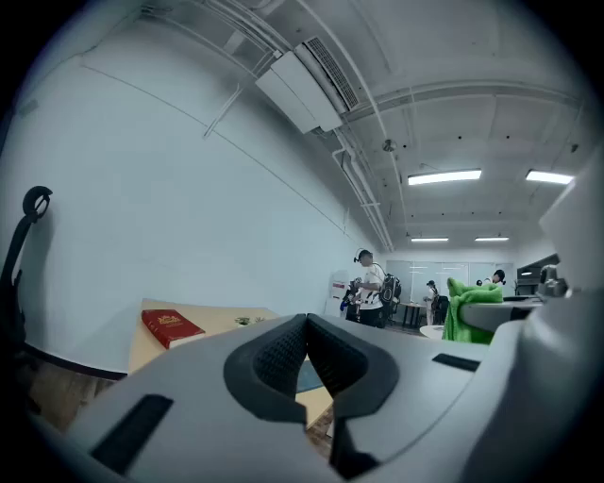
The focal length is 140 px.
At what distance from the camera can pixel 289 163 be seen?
1.700 m

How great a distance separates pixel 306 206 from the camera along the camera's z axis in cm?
191.9

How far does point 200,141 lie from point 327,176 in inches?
78.15

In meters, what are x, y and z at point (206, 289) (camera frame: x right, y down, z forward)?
(-0.757, 0.366, 0.957)

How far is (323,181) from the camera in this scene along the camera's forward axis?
228.0 cm

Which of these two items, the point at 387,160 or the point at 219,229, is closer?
the point at 219,229

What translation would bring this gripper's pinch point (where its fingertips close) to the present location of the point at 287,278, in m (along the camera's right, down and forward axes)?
(-0.194, 0.368, 1.497)

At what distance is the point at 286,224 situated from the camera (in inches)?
64.45

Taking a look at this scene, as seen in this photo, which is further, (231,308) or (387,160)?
(387,160)

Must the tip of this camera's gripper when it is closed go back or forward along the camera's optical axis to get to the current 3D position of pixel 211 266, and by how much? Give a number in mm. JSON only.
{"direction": "forward", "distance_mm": 900}

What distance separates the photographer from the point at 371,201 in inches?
104.75

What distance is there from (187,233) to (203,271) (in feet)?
1.016

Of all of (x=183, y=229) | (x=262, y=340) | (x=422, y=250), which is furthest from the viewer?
(x=422, y=250)

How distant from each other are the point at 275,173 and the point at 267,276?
1.156 meters

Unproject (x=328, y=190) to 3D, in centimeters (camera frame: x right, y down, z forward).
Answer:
(44.4, -91.7, 239.4)

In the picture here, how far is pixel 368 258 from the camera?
2.051 metres

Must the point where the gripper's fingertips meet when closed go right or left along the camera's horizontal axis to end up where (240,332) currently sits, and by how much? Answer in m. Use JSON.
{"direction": "left", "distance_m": 0.048}

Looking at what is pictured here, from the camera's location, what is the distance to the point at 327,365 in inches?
3.02

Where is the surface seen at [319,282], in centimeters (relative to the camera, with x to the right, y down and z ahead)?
(23.7, 60.2, 207.6)

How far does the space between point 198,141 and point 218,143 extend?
7.20 inches

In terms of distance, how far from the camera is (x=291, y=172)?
67.87 inches

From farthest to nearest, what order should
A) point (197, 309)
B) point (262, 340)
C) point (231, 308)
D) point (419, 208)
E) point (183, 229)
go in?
point (419, 208) > point (231, 308) > point (183, 229) > point (197, 309) > point (262, 340)

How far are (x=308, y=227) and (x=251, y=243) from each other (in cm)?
86.8

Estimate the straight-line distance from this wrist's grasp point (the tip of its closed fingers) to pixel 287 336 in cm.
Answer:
3.5

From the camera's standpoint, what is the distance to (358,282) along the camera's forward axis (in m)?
1.881

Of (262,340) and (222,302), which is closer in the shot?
(262,340)

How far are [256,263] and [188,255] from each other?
60.0 centimetres
